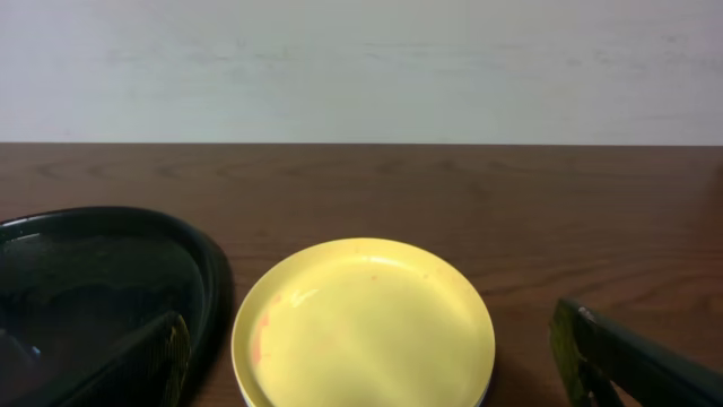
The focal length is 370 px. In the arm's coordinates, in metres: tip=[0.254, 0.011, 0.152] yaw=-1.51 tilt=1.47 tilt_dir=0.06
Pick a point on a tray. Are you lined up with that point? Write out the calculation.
Tray: at (103, 271)
Spot straight below the gripper: below the image
Error right in the image ≈ -0.251 m
Error up in the image ≈ 0.204 m
Image right, in the arm's axes = (cos(yaw), sin(yaw)) = (cos(-1.51), sin(-1.51)) = (0.061, -0.998)
Image up, in the arm's axes = (-sin(yaw), cos(yaw)) = (0.998, 0.061)
Move = error right × image right + error up × image up = -0.251 × (0.061, -0.998) + 0.204 × (0.998, 0.061) = (0.188, 0.263) m
Goal = tip + move = (0.254, 0.011) + (0.188, 0.263) = (0.442, 0.274) m
Length of the move = √(0.188² + 0.263²) = 0.323 m
Lined up (within 0.02 m)? 0.323 ≥ 0.02, so no
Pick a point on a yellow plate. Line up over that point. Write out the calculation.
Yellow plate: at (364, 322)
Spot straight below the gripper: below the image
Error right in the image ≈ 0.001 m
Error up in the image ≈ 0.136 m
Image right, in the arm's axes = (cos(yaw), sin(yaw)) = (cos(-1.51), sin(-1.51)) = (0.061, -0.998)
Image up, in the arm's axes = (-sin(yaw), cos(yaw)) = (0.998, 0.061)
Move = error right × image right + error up × image up = 0.001 × (0.061, -0.998) + 0.136 × (0.998, 0.061) = (0.136, 0.007) m
Goal = tip + move = (0.254, 0.011) + (0.136, 0.007) = (0.390, 0.018) m
Length of the move = √(0.136² + 0.007²) = 0.136 m
Already lined up (within 0.02 m)? 0.136 ≥ 0.02, so no
